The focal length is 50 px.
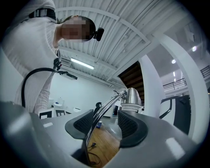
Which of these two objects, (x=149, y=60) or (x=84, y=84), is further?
(x=84, y=84)

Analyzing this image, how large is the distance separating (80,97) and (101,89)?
1358 mm

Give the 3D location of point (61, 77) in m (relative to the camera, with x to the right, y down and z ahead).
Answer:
(-2.584, -0.440, 2.285)

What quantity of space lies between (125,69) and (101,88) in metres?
1.87

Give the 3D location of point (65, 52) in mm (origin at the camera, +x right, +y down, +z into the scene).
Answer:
(-1818, -1493, 1665)

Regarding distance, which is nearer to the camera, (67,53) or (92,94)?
(67,53)

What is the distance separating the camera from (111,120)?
2199 mm

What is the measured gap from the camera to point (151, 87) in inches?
35.83

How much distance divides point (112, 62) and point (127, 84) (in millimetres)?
1220

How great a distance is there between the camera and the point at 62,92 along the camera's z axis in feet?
7.17

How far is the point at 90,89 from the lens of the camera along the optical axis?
2.83m

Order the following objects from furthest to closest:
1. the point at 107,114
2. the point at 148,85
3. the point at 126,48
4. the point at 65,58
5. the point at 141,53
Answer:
the point at 107,114 → the point at 65,58 → the point at 126,48 → the point at 141,53 → the point at 148,85

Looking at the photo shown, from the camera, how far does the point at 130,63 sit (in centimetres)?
145.5

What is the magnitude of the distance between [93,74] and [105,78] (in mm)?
775

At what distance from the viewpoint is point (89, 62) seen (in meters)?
2.12

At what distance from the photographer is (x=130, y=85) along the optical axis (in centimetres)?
220.0

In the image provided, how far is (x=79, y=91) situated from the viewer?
100.49 inches
